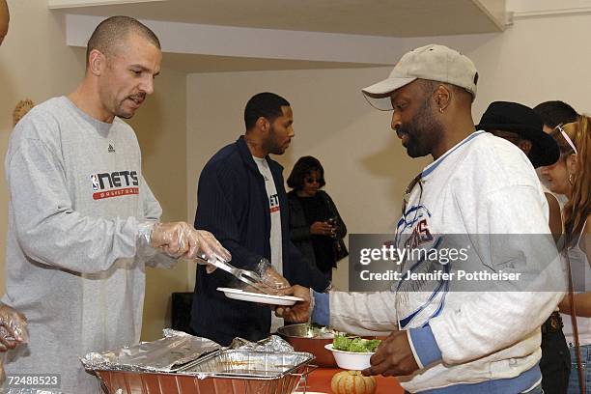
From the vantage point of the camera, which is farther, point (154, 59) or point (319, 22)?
point (319, 22)

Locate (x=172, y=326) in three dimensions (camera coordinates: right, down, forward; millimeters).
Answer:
(-1010, 1066, 6574)

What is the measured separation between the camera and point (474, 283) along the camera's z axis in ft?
5.57

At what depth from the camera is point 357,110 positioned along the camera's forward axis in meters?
6.53

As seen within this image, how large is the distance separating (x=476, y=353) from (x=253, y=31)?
4365 millimetres

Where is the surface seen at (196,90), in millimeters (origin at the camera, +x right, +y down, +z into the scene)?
(-856, -923, 6934)

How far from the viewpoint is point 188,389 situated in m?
1.81

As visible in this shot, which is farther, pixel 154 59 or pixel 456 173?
pixel 154 59

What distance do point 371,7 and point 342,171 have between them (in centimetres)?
191

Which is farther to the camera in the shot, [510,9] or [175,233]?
[510,9]

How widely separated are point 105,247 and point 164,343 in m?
0.34

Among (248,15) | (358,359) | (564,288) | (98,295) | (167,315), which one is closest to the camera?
(564,288)

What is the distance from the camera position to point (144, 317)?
6.11 metres

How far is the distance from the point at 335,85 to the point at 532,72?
1575 mm

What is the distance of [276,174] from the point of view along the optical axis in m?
3.77

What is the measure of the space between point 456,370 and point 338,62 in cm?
451

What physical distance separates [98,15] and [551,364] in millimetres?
3601

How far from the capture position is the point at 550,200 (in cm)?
244

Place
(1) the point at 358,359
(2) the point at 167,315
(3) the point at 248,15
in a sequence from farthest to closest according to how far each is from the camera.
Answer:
(2) the point at 167,315 → (3) the point at 248,15 → (1) the point at 358,359

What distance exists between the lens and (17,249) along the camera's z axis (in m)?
2.00

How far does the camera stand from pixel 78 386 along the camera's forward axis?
2006 mm

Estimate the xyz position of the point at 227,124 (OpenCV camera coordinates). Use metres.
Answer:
(-0.58, -0.62, 6.86)

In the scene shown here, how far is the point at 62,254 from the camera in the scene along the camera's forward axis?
1872 mm
